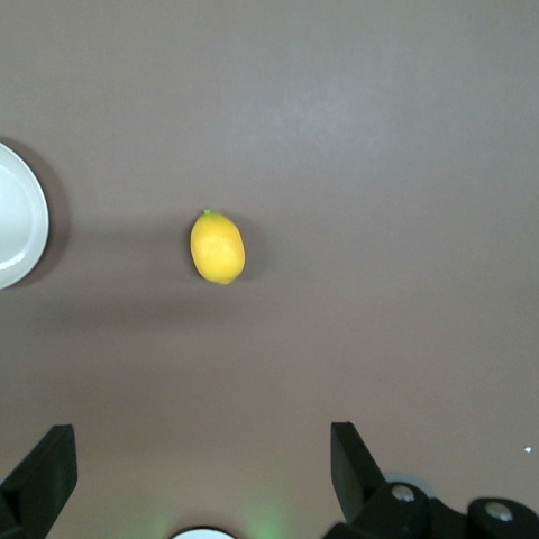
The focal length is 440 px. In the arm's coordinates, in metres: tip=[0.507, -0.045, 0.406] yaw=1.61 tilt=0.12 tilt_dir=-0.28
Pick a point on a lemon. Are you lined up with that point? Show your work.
Lemon: pixel (216, 240)
Spot straight below the gripper: (231, 254)
Gap right in the image ≈ -0.017 m
Gap up in the image ≈ 0.016 m
Image right, in the arm's axes = (cos(yaw), sin(yaw)) = (cos(1.61), sin(1.61)) = (-0.039, 0.999)
Image up, in the arm's axes = (-sin(yaw), cos(yaw)) = (-0.999, -0.039)
Move = gap right × image right + gap up × image up = -0.017 × (-0.039, 0.999) + 0.016 × (-0.999, -0.039) = (-0.015, -0.018) m
Target = tip + move = (0.507, -0.045) + (-0.015, -0.018) = (0.492, -0.063) m
Length of the move = √((-0.015)² + (-0.018)²) = 0.023 m
Lined up (within 0.02 m)? 0.023 ≥ 0.02, so no
